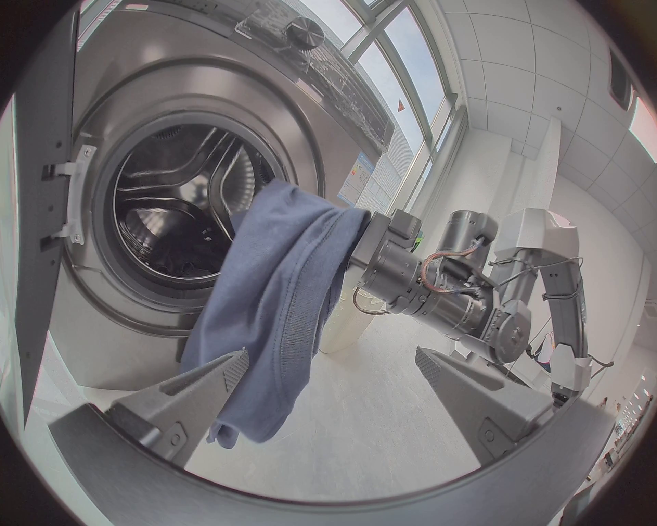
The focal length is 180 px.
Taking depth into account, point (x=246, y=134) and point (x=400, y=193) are 79.3 in apart.
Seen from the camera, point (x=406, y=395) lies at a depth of 27.7 in.
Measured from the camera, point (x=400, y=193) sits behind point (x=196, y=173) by 59.3 in.
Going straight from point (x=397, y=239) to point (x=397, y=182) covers 77.8 in.
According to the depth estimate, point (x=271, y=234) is 5.2 in from the camera.
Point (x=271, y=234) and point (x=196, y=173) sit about 17.0 in from each other.
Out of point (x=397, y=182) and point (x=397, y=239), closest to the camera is point (x=397, y=239).
